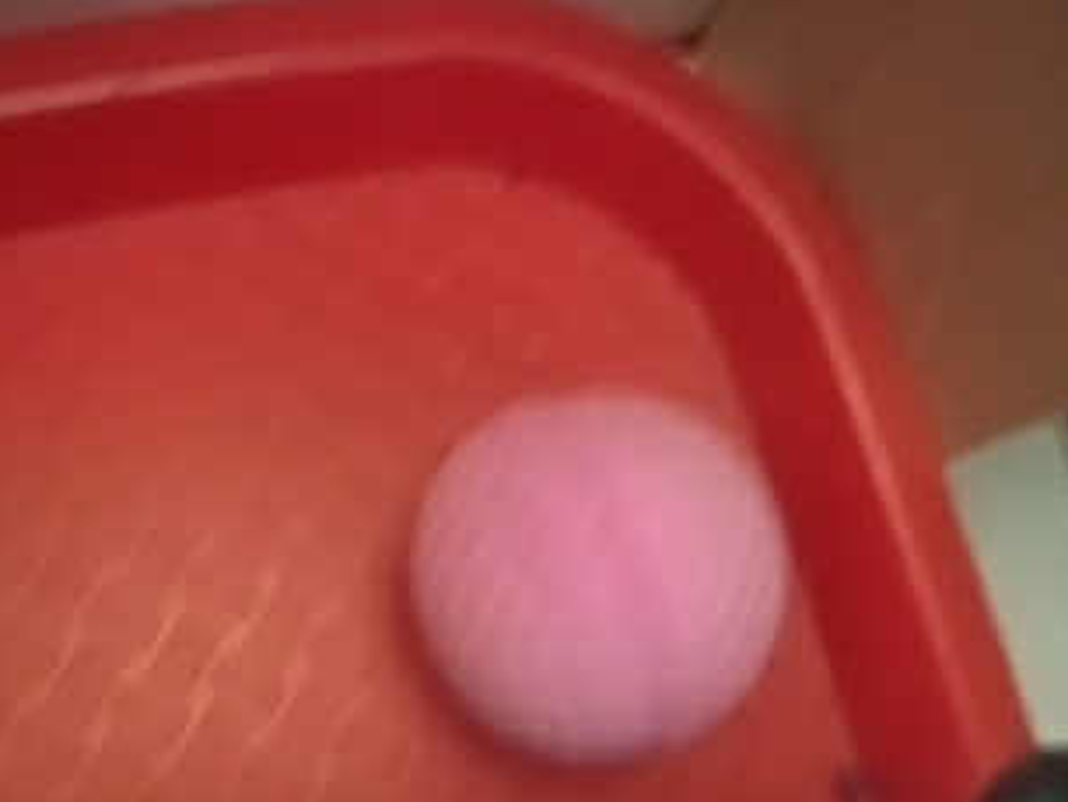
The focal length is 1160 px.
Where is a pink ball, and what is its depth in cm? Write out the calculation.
Position in the image: (597, 576)
Endpoints: (407, 593), (788, 564)
Apparent size = √((788 - 407)² + (593 - 564)²) = 382 px
Physical size ≈ 4.2 cm
Distance from the camera = focal length · physical size / apparent size = 1160 · 4.2 / 382 = 12.8 cm
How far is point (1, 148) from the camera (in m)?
0.133
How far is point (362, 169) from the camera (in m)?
0.156
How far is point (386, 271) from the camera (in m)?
0.154
